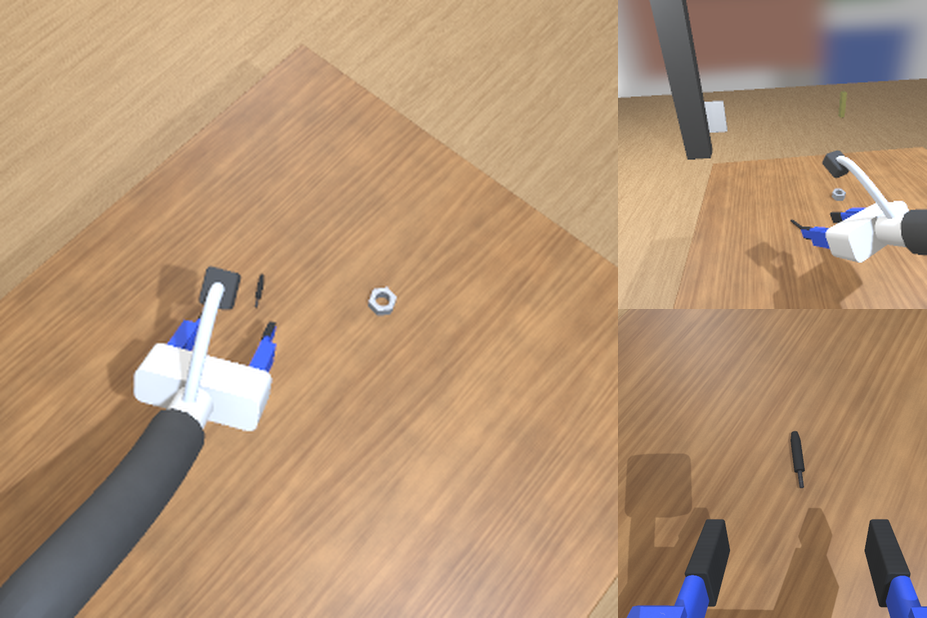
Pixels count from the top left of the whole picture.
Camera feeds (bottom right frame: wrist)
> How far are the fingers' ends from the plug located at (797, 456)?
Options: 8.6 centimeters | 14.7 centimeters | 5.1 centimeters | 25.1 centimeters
8.6 centimeters
